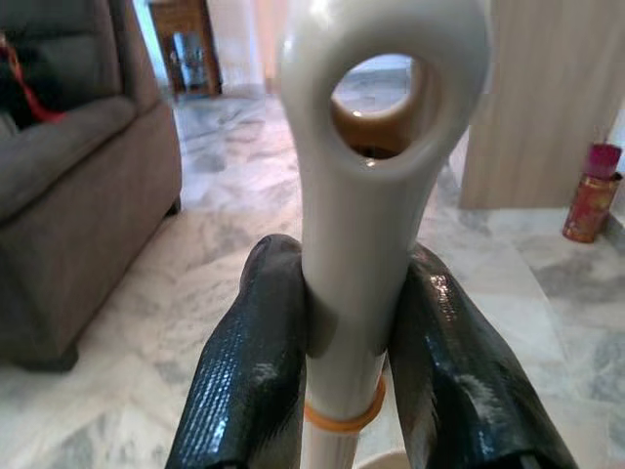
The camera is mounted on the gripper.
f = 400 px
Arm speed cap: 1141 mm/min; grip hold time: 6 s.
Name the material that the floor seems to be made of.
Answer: Marble or marble-look tile
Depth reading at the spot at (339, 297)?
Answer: roughly 0.075 m
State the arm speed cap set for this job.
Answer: The arm speed cap is 1141 mm/min.
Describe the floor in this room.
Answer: The floor is pale and glossy with grey, marble-like veining.
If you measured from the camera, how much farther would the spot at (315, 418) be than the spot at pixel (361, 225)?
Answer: roughly 0.038 m
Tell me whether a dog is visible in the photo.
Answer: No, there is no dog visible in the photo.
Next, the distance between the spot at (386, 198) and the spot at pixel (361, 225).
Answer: roughly 0.006 m
